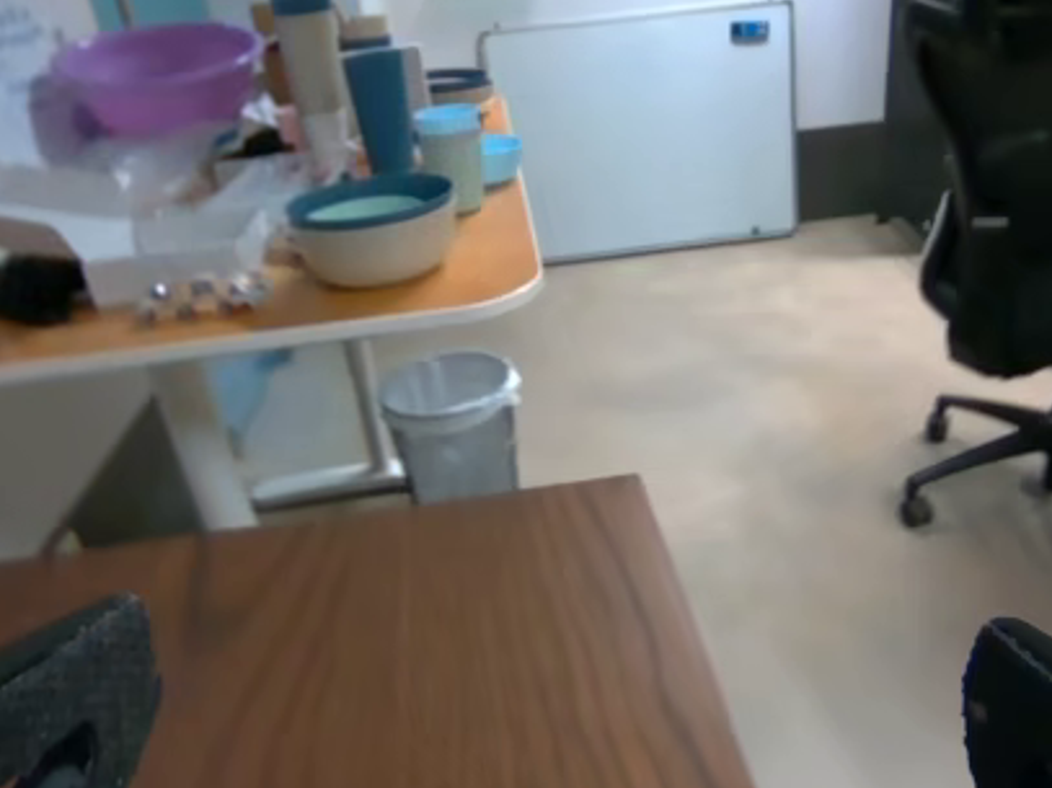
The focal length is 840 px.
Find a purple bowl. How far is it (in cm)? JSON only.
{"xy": [158, 76], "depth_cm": 125.3}
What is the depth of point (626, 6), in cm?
282.4
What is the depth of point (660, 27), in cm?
282.5
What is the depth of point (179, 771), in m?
0.35
